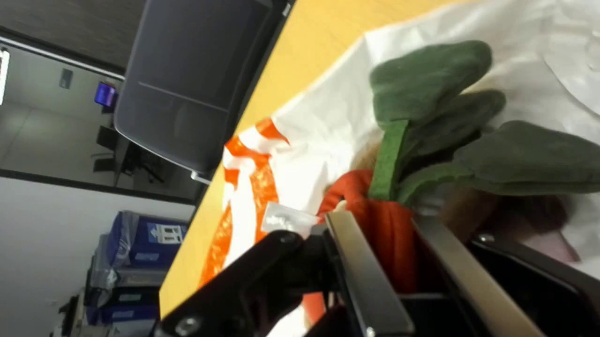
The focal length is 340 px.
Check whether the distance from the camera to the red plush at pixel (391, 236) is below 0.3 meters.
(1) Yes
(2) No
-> 1
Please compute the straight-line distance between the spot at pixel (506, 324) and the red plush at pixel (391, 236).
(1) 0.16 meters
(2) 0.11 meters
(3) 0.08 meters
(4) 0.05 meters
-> 4
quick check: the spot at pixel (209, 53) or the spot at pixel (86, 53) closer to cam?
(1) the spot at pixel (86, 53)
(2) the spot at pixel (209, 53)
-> 2
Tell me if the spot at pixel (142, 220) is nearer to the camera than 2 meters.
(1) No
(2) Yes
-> 1
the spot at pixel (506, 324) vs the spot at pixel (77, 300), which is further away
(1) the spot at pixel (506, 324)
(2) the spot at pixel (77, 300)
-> 2
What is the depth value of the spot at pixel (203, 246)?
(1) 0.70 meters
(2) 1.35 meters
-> 1
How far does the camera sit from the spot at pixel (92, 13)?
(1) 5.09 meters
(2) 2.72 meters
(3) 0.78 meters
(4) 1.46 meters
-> 2
